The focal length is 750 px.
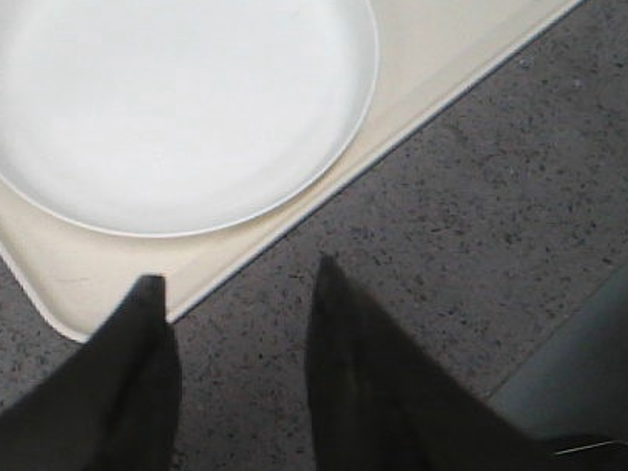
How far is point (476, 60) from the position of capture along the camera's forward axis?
0.349 meters

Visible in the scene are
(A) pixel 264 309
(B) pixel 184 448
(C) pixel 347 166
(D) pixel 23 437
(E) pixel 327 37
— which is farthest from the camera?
(E) pixel 327 37

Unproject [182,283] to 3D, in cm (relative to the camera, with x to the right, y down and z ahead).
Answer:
(-5.2, 1.9, 30.2)

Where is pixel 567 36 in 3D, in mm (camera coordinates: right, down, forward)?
(118, -93, 358)

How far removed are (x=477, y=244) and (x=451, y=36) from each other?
0.104 metres

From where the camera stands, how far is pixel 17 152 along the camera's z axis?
12.43 inches

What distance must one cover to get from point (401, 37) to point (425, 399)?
291mm

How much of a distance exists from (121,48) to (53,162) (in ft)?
0.215

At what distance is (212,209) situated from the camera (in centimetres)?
31.2

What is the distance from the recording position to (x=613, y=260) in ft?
1.036

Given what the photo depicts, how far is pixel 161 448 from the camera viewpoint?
0.342 ft

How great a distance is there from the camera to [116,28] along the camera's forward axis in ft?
1.141

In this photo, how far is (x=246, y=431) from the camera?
28.3 centimetres

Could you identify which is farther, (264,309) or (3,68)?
(3,68)

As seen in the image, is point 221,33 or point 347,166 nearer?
point 347,166

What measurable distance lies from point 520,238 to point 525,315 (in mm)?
32

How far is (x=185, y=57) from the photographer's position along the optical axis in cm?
34.2

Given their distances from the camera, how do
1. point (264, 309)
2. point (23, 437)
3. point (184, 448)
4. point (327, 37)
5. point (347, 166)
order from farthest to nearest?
1. point (327, 37)
2. point (347, 166)
3. point (264, 309)
4. point (184, 448)
5. point (23, 437)

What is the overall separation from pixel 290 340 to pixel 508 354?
0.082 m

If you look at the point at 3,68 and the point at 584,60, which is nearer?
the point at 3,68

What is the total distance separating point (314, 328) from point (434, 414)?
0.146 ft

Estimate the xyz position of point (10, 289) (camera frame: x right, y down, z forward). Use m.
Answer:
(-0.122, 0.022, 0.300)

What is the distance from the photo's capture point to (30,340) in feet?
0.960
